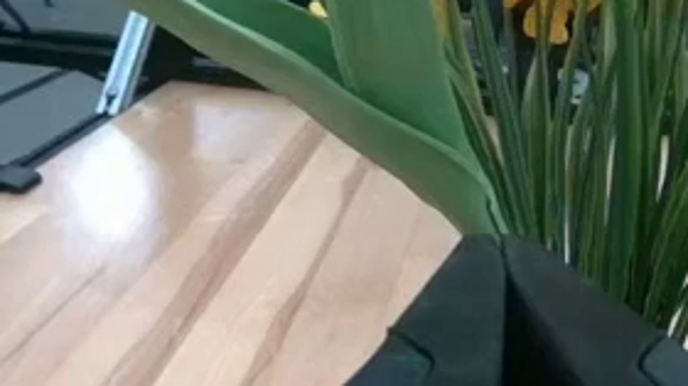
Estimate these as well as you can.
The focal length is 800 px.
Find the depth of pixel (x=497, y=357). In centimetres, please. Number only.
7.1
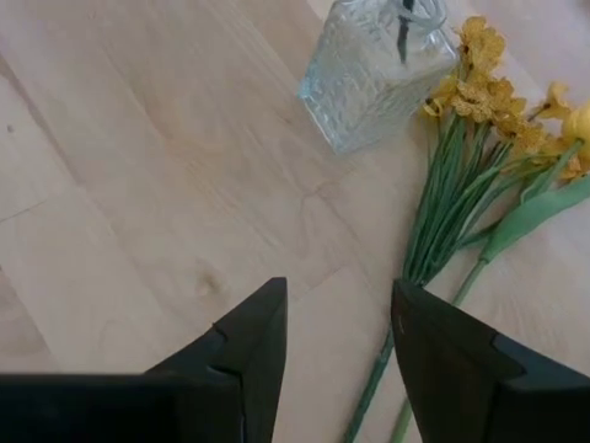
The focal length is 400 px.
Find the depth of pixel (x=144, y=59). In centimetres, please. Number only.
23.6
